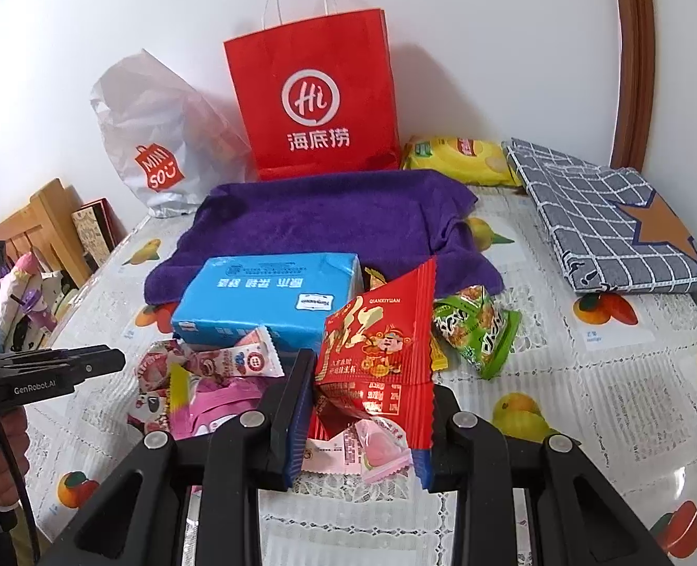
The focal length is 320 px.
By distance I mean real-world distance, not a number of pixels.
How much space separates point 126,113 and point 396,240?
1.457 feet

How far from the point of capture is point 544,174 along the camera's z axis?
1.198 ft

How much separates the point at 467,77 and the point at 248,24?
39.3 centimetres

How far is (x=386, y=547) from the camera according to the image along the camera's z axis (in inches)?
5.68

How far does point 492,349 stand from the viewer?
227mm

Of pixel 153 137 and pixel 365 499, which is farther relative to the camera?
pixel 153 137

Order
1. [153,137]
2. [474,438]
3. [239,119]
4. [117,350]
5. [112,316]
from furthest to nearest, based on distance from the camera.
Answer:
[239,119] → [153,137] → [112,316] → [117,350] → [474,438]

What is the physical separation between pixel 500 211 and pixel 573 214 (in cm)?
10.1

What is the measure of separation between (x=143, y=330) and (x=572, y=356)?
17.29 inches

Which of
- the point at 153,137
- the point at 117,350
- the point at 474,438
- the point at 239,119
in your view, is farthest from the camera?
the point at 239,119

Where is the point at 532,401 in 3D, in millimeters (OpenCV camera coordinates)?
(138, 90, 202)

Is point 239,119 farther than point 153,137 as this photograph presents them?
Yes

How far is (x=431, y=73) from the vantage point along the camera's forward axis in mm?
442

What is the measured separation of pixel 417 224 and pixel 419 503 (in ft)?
0.98

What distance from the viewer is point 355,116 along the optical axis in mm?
395

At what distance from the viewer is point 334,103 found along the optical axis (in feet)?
1.27

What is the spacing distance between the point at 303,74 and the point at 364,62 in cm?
8.6

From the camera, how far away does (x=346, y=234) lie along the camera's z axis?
0.39m

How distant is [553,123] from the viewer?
1.470ft

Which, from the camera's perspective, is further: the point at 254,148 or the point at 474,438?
the point at 254,148

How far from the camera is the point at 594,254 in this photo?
26.5 centimetres

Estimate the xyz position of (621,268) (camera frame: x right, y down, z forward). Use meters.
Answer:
(0.282, -0.014, 0.244)

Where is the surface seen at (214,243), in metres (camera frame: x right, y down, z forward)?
(-0.181, -0.052, 0.405)
